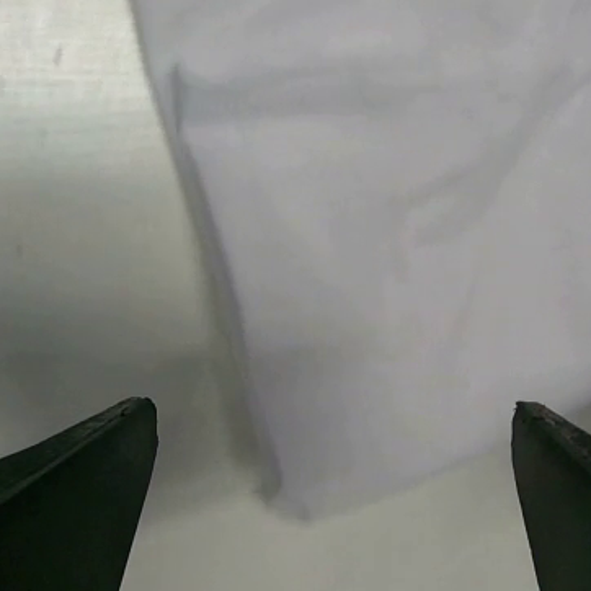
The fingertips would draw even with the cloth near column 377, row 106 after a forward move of 167 millimeters.
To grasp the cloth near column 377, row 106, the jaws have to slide right.
